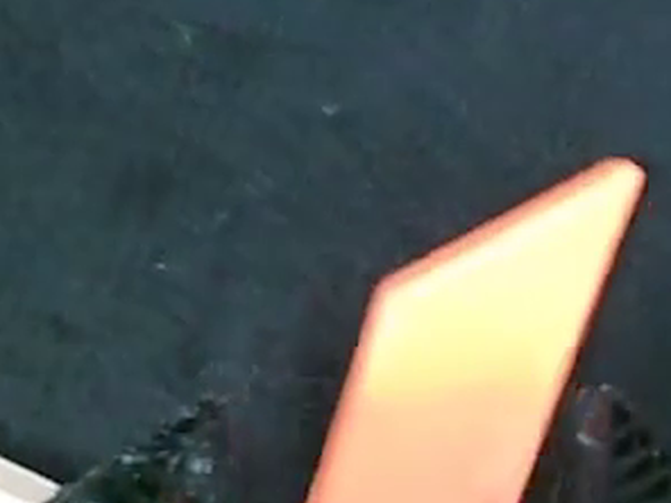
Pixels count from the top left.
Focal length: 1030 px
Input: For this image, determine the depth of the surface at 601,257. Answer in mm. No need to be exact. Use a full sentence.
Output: Judging by eye, the surface at 601,257 is 134 mm from the camera.
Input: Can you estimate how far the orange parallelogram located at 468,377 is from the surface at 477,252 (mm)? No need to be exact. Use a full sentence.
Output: A straight line from the surface at 477,252 to the orange parallelogram located at 468,377 would be 17 mm long.
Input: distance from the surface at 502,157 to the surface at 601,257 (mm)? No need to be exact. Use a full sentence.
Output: The distance from the surface at 502,157 to the surface at 601,257 is 18 mm.
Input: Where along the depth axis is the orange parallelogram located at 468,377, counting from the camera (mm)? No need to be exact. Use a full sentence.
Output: From the lens, the orange parallelogram located at 468,377 is about 133 mm away.
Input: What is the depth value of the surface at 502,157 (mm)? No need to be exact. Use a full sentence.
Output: Looking through the camera, the surface at 502,157 is about 138 mm away.
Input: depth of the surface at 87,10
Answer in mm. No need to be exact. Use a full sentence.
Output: The distance from the camera to the surface at 87,10 is 131 mm.
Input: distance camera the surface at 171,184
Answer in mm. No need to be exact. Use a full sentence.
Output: From the lens, the surface at 171,184 is about 136 mm away.
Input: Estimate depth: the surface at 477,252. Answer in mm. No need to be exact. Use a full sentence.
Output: In this image, the depth of the surface at 477,252 is roughly 130 mm.
